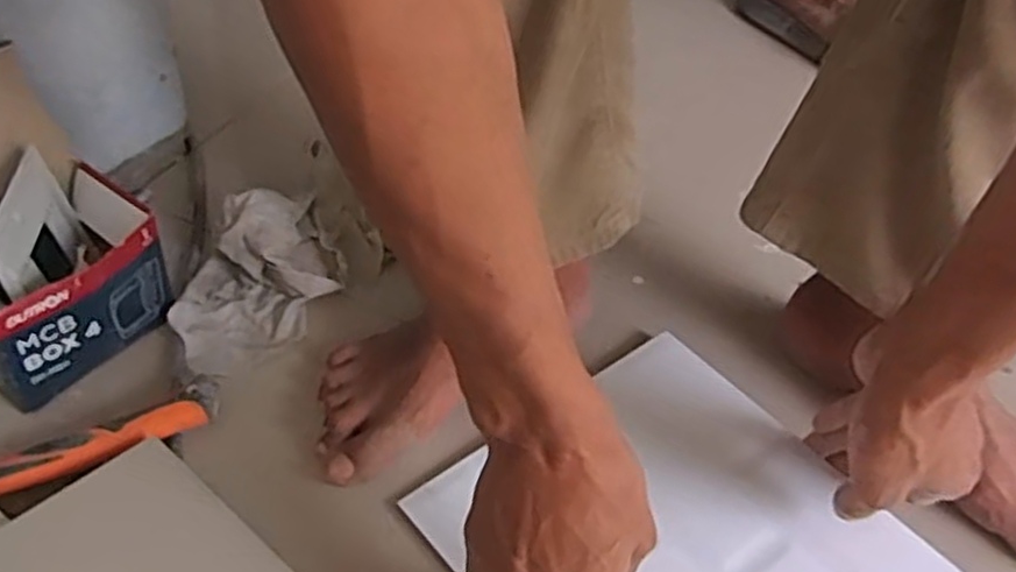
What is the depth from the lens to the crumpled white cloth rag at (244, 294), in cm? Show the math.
Opposite edges: (167, 323), (326, 238)
Actual span across the view ≈ 13.6 cm
Apparent span = sqrt((326 - 167)^2 + (323 - 238)^2) = 180 px
Focal length ≈ 870 px
Depth = focal length * actual span / apparent span = 870 * 13.6 / 180 = 65.7 cm
